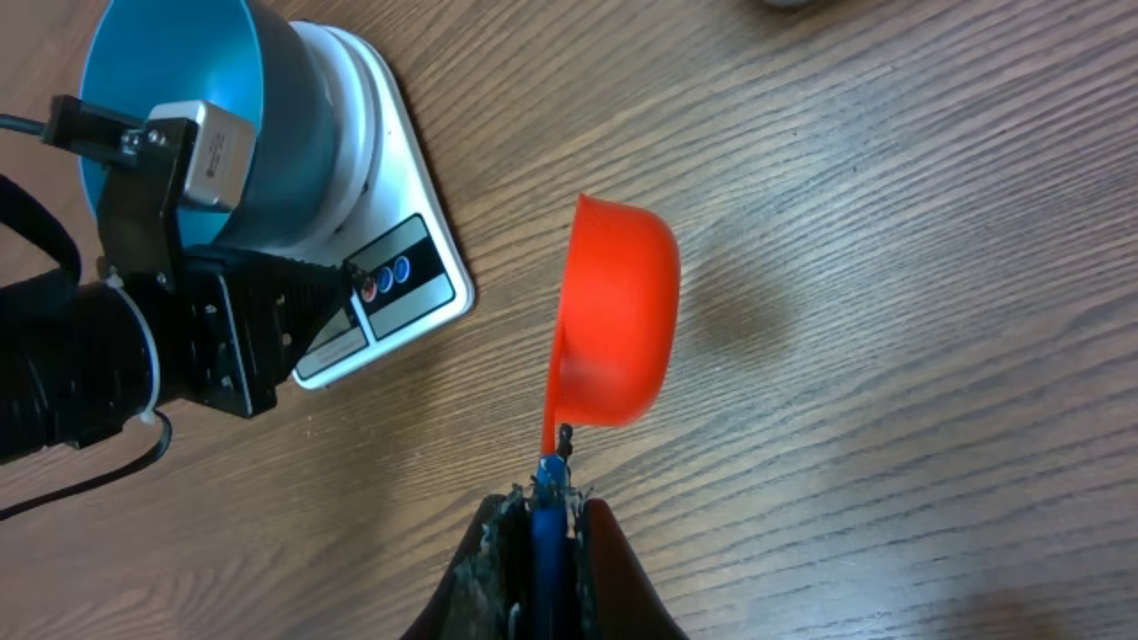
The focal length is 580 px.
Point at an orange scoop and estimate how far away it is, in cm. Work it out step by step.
Position in the image: (614, 329)
Edges: (600, 425), (633, 208)
Size in the image = √((633 - 600)² + (425 - 208)²) = 219 px
True size ≈ 5.6 cm
Distance from the camera = focal length · true size / size in the image = 580 · 5.6 / 219 = 14.8 cm
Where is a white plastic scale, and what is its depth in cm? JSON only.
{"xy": [381, 223], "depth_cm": 34.6}
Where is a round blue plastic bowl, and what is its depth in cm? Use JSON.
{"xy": [180, 50], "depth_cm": 36.0}
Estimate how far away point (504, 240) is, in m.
0.334
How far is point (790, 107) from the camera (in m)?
0.266
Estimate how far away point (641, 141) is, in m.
0.298
